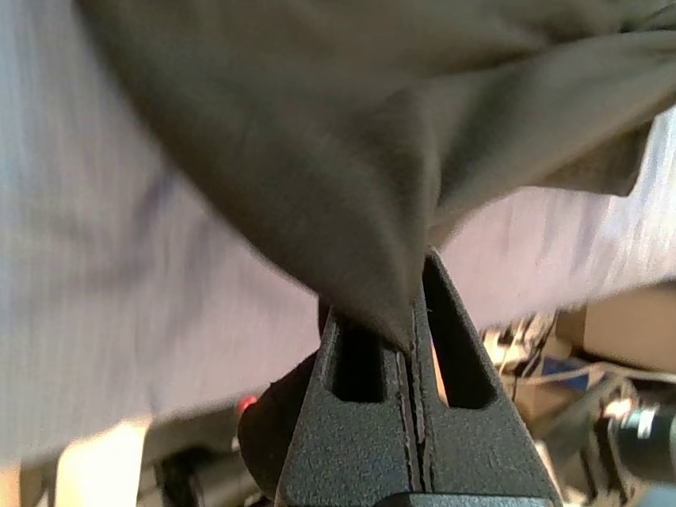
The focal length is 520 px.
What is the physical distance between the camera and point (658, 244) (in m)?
0.58

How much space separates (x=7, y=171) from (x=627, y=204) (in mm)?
508

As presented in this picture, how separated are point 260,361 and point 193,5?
18.2cm

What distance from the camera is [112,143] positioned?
0.672 ft

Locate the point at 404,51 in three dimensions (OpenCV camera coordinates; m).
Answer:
(0.030, -0.094, 0.241)

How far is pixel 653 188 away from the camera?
532 mm

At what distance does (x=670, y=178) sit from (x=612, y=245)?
131 mm

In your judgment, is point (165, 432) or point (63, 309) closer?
point (63, 309)

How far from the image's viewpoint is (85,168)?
7.86 inches

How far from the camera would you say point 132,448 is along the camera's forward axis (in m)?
0.54

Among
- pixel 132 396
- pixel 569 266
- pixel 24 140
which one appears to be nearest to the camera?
pixel 24 140

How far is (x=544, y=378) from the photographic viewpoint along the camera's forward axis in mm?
1480

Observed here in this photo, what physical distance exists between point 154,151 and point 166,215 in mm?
27

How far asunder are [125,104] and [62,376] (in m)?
0.12

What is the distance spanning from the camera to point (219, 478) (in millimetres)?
689

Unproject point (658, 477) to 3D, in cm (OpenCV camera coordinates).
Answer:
(34.6, 24.3, 54.8)

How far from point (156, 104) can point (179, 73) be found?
14 mm

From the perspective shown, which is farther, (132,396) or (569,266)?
(569,266)

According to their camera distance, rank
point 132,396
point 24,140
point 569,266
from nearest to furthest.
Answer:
1. point 24,140
2. point 132,396
3. point 569,266

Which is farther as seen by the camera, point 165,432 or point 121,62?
point 165,432

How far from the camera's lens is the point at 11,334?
19.6cm

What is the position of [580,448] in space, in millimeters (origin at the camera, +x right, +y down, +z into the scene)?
(271, 219, 569)

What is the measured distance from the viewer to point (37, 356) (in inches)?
8.08
